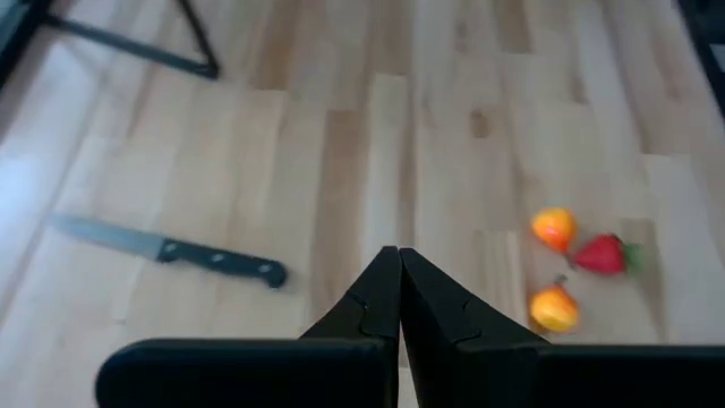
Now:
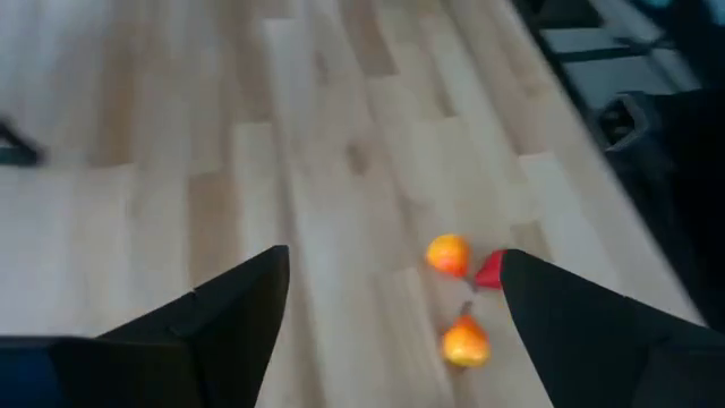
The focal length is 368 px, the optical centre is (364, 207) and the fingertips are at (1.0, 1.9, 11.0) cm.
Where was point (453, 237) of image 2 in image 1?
[563, 212]
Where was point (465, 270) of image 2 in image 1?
[566, 246]
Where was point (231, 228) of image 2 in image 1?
[359, 159]
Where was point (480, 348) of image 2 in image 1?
[569, 314]
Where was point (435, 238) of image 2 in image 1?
[544, 210]
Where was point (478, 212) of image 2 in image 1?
[590, 198]
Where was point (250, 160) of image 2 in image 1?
[383, 106]
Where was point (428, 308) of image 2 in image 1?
[522, 272]
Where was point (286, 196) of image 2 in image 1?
[409, 143]
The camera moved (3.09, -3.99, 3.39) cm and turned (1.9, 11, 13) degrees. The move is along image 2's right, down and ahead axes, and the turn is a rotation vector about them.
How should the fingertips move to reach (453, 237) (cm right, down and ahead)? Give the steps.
In image 1: (563, 212)
Lens distortion: small
With the camera's turn undone = (563, 212) rotated by (-1.9, -11, -13) degrees = (477, 189)
Disparity in y = 189 - 237 = -48 px
Pixels from centre = 189 - 207 = -18 px
Depth = (focal length * move down - pixels from centre * move ahead) / disparity = (368 * (-3.99) - (-18) * 3.39) / (-48) = (-1468.32 - (-61.02)) / (-48) = -1407.3 / (-48) = 29.3 cm
Right of the camera = (x - centre x) * depth / focal length = (453 - 364) * 29.3 / 368 = 7.1 cm
Down from the camera = (y - centre y) * depth / focal length = (237 - 207) * 29.3 / 368 = 2.4 cm
From the fingertips = (right, down, depth) - fingertips = (7.1, 2.4, 29.3) - (1.0, 1.9, 11.0) = (6.1, 0.5, 18.3) cm
Between the fingers? no
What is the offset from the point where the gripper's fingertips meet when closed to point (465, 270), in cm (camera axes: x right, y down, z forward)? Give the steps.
In image 1: (566, 246)
Lens distortion: small
With the camera's turn undone = (566, 246) rotated by (-1.9, -11, -13) degrees = (487, 219)
Disparity in y = 219 - 270 = -51 px
Pixels from centre = 219 - 207 = 12 px
Depth = (focal length * move down - pixels from centre * move ahead) / disparity = (368 * (-3.99) - 12 * 3.39) / (-51) = (-1468.32 - 40.68) / (-51) = -1509 / (-51) = 29.6 cm
Right of the camera = (x - centre x) * depth / focal length = (465 - 364) * 29.6 / 368 = 8.1 cm
Down from the camera = (y - centre y) * depth / focal length = (270 - 207) * 29.6 / 368 = 5.1 cm
From the fingertips = (right, down, depth) - fingertips = (8.1, 5.1, 29.6) - (1.0, 1.9, 11.0) = (7.1, 3.2, 18.6) cm
Between the fingers? no
